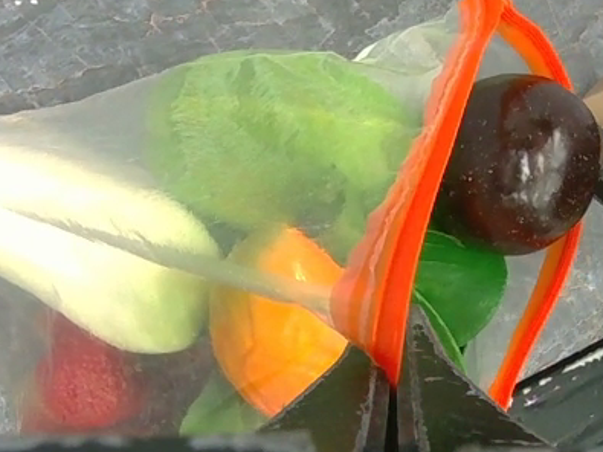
Operator: Give me the range from the camera to the spot at pixel (426, 419).
Robot: 3.3 inches
Operator: In this picture, how far from the camera is the spot at pixel (457, 202)?
Robot: 8.5 inches
Operator: Estimate the distance that separates the spot at pixel (165, 384) and the spot at pixel (542, 229).
Robot: 8.2 inches
Operator: From this vantage point, how far off is the spot at pixel (165, 384)?
Robot: 13.4 inches
Operator: Looking at this photo, what's the depth of the spot at pixel (542, 229)?
Robot: 8.5 inches
Operator: I want to know how far the spot at pixel (84, 371) is from the camera.
Robot: 13.3 inches
Operator: Estimate how far from the lens the spot at pixel (40, 122) is.
Robot: 13.5 inches
